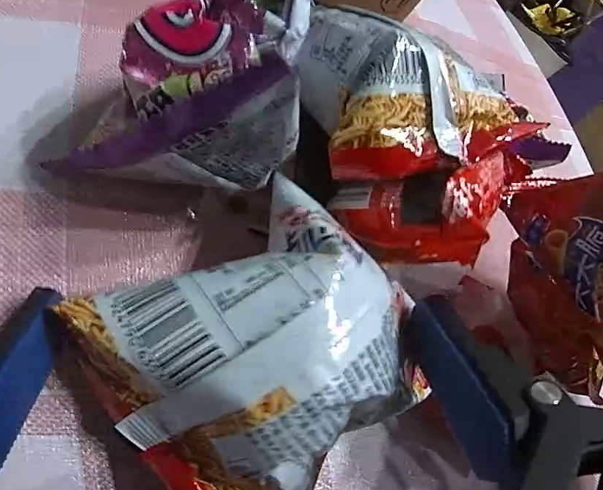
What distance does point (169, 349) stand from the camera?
99mm

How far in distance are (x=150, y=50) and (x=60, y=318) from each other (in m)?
0.073

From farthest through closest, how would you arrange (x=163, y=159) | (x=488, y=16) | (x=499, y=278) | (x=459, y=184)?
(x=488, y=16), (x=499, y=278), (x=459, y=184), (x=163, y=159)

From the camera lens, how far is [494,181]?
14.5 centimetres

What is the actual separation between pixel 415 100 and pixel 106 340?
10.9 cm

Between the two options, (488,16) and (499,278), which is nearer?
(499,278)

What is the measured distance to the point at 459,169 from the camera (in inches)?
5.36

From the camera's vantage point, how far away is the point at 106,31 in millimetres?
165

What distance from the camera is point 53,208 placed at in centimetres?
12.8

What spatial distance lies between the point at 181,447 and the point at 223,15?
0.356 ft

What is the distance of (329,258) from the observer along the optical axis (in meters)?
0.111

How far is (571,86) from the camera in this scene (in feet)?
5.397

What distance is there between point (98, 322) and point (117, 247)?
0.131 ft

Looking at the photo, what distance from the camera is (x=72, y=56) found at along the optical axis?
151mm

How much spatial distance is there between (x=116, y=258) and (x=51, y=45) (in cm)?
9.4

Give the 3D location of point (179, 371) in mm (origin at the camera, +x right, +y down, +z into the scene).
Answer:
(-27, 29, 98)

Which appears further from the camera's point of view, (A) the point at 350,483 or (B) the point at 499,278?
(B) the point at 499,278

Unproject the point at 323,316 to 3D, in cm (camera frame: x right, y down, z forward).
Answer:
(0.5, 1.7, 10.5)

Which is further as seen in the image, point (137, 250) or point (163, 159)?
point (137, 250)

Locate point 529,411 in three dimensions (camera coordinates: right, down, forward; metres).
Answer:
(0.043, 0.032, 0.072)

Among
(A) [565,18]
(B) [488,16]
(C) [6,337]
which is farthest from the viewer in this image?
(A) [565,18]

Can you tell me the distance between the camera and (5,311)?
10.9 centimetres
